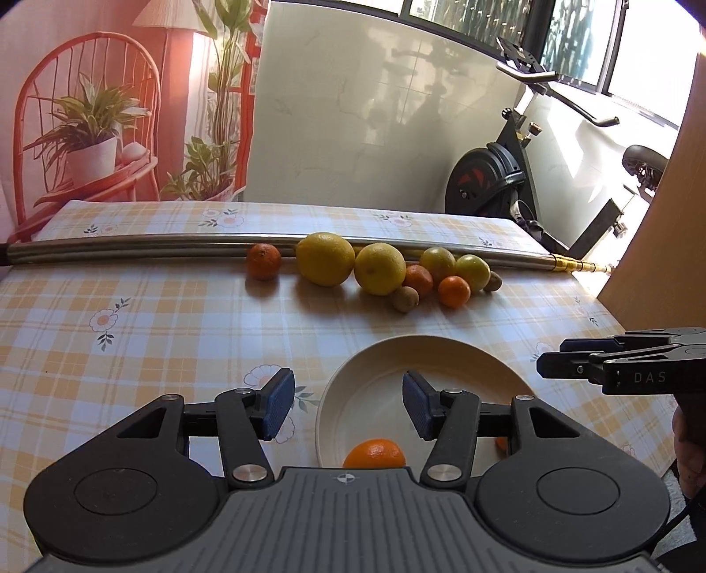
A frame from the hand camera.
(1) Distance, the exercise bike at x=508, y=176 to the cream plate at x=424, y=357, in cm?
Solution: 109.1 centimetres
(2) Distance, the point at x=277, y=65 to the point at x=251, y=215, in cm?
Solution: 101.3 centimetres
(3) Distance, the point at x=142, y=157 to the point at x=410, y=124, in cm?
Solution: 115.8 centimetres
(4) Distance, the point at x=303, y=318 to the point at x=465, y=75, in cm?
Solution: 153.0 centimetres
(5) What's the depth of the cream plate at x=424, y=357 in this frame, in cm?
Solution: 28.0 centimetres
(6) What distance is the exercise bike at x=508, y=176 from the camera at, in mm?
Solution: 1077 millimetres
